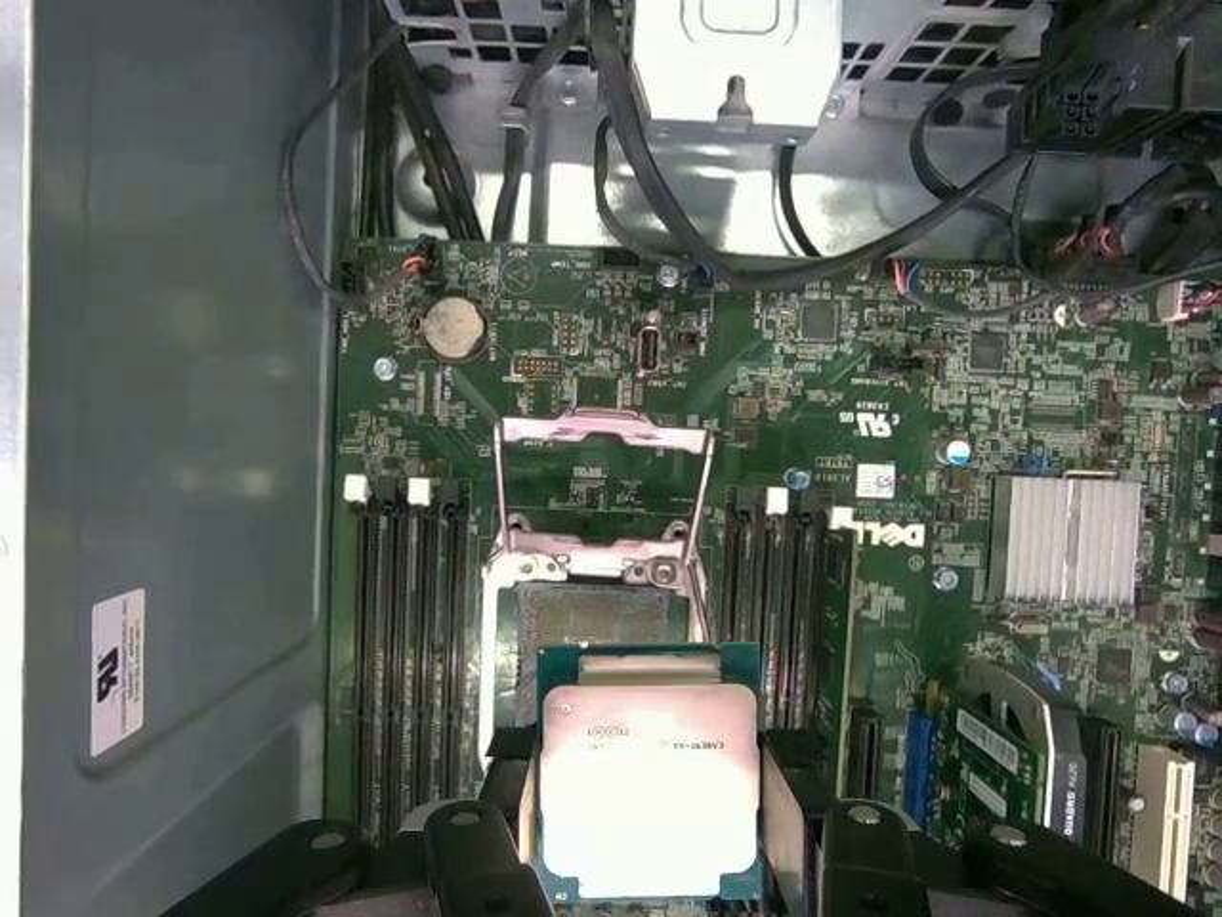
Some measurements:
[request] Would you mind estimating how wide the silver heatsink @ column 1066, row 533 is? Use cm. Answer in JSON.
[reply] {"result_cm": 4.9}
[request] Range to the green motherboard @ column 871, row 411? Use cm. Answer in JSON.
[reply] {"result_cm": 26.2}
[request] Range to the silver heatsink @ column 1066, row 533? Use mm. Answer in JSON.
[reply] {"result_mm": 254}
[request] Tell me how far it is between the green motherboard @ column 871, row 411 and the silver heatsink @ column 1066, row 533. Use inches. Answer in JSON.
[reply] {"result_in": 3.0}
